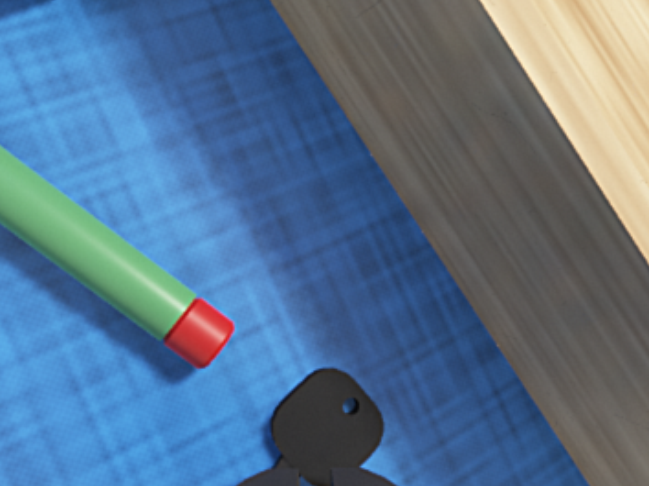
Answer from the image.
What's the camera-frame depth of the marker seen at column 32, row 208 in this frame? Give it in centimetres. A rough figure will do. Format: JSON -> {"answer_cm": 10}
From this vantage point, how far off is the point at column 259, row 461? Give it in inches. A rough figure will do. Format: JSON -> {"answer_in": 4}
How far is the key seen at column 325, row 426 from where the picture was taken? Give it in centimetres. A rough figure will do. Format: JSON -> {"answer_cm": 11}
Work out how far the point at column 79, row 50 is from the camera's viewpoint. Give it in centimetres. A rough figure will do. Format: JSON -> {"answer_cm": 11}
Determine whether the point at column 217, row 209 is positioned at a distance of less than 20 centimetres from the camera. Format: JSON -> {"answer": true}
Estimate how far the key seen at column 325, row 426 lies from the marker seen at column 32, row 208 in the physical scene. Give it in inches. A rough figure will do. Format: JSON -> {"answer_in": 3}
